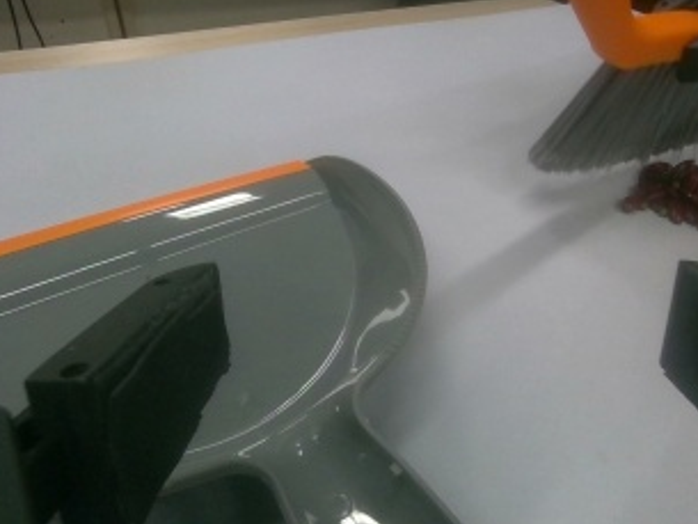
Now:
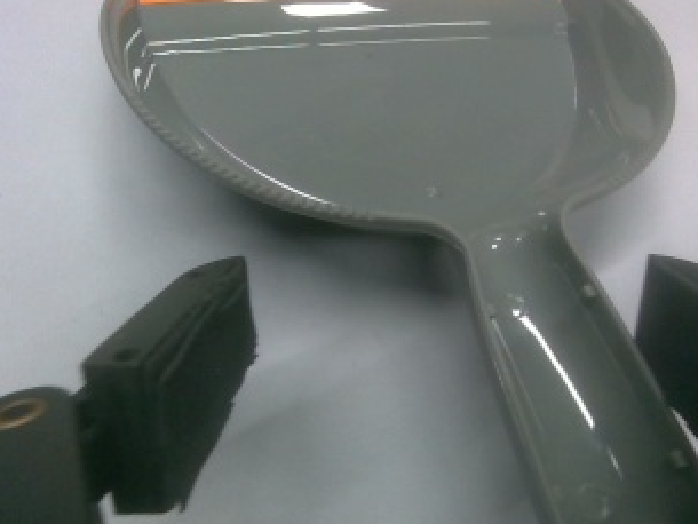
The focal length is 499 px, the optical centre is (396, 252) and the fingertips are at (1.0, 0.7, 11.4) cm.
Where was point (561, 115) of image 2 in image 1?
[344, 285]
